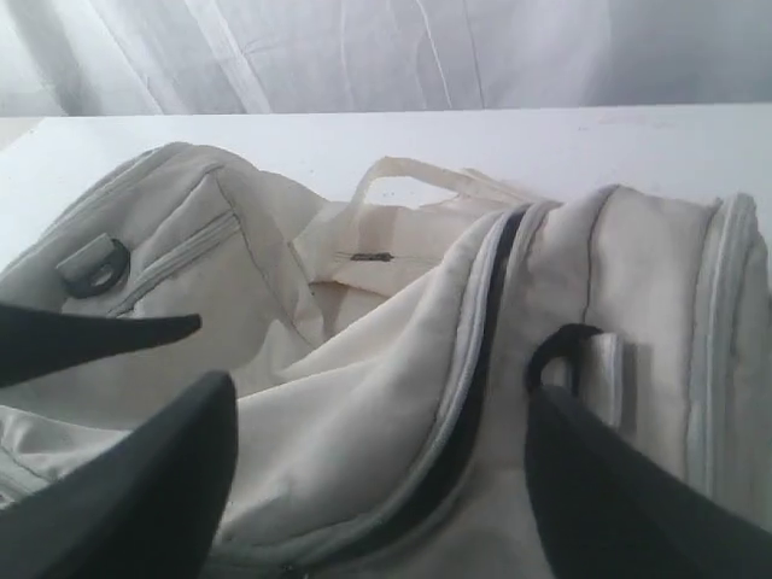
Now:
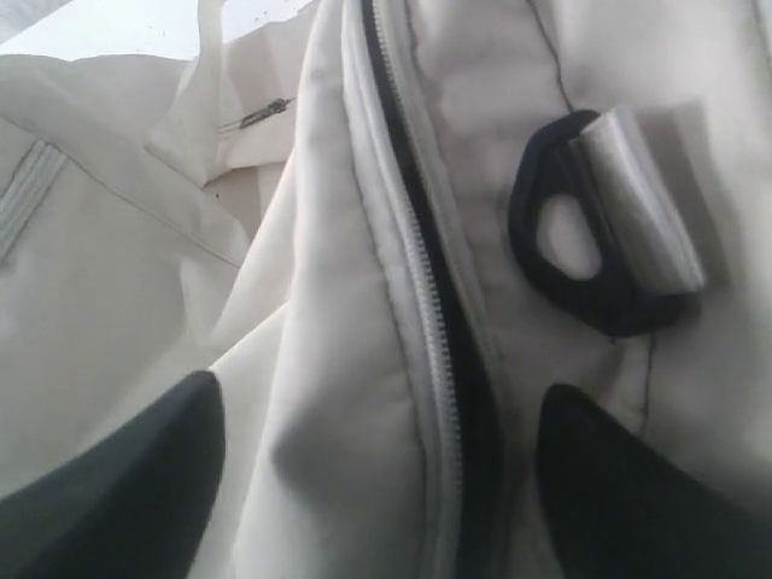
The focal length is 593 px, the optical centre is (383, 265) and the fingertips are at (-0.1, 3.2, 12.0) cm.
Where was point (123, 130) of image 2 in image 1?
[277, 227]
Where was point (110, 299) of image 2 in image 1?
[218, 326]
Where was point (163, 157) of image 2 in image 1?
[295, 254]
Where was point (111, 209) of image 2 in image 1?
[246, 270]
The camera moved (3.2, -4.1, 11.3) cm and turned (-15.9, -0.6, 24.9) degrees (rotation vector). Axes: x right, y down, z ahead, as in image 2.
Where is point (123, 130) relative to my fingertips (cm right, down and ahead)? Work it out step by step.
Match in image 1: (277, 227)
Lens distortion: small
Corrected for the turn = (277, 227) rotated by (15.9, 0.6, -24.9) degrees = (236, 111)
Disparity in x = 236 − 123 = 113 px
Pixels from centre = 236 − 383 = -147 px
Depth = (focal length × move right − pixels from centre × move ahead) / disparity = (593 × 3.2 − (-147) × 11.3) / 113 = (1897.6 − (-1661.1)) / 113 = 3558.7 / 113 = 31.5 cm
Right of the camera = (x − centre x) × depth / focal length = (123 − 383) × 31.5 / 593 = -13.8 cm
Down from the camera = (y − centre y) × depth / focal length = (130 − 265) × 31.5 / 593 = -7.2 cm
From the fingertips = (right, down, depth) − fingertips = (-13.8, -7.2, 31.5) − (-0.1, 3.2, 12.0) = (-13.7, -10.4, 19.5) cm
Between the fingers? no
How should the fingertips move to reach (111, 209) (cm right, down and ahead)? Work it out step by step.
Match in image 1: (246, 270)
Lens distortion: small
Corrected for the turn = (246, 270) rotated by (15.9, 0.6, -24.9) degrees = (229, 165)
Disparity in x = 229 − 111 = 118 px
Pixels from centre = 229 − 383 = -154 px
Depth = (focal length × move right − pixels from centre × move ahead) / disparity = (593 × 3.2 − (-154) × 11.3) / 118 = (1897.6 − (-1740.2)) / 118 = 3637.8 / 118 = 30.8 cm
Right of the camera = (x − centre x) × depth / focal length = (111 − 383) × 30.8 / 593 = -14.1 cm
Down from the camera = (y − centre y) × depth / focal length = (209 − 265) × 30.8 / 593 = -2.9 cm
From the fingertips = (right, down, depth) − fingertips = (-14.1, -2.9, 30.8) − (-0.1, 3.2, 12.0) = (-14.0, -6.1, 18.8) cm
Between the fingers? no
